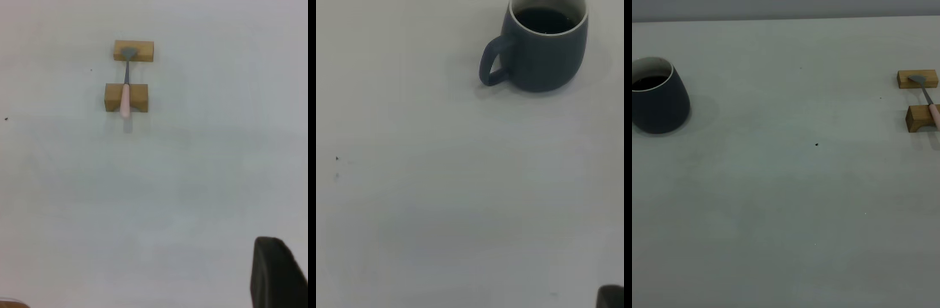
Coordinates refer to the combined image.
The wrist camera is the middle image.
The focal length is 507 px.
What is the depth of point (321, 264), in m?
0.491
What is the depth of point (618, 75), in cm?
57.5
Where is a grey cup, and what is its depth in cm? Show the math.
Position in the image: (542, 43)
Opposite edges: (486, 46), (585, 46)
Apparent size = 585 - 486 = 99 px
Physical size ≈ 10.3 cm
Distance from the camera = focal length × physical size / apparent size = 507 × 10.3 / 99 = 52.7 cm
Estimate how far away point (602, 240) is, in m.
0.492
